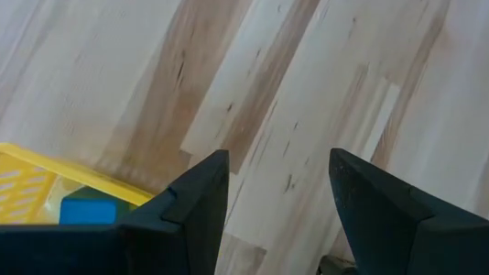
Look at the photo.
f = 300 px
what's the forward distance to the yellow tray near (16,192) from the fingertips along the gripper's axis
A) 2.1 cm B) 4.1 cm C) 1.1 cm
B
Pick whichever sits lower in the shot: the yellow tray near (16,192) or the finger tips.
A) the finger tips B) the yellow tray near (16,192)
B
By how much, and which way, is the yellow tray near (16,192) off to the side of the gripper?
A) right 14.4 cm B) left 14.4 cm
B
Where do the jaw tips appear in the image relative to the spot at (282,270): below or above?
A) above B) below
A
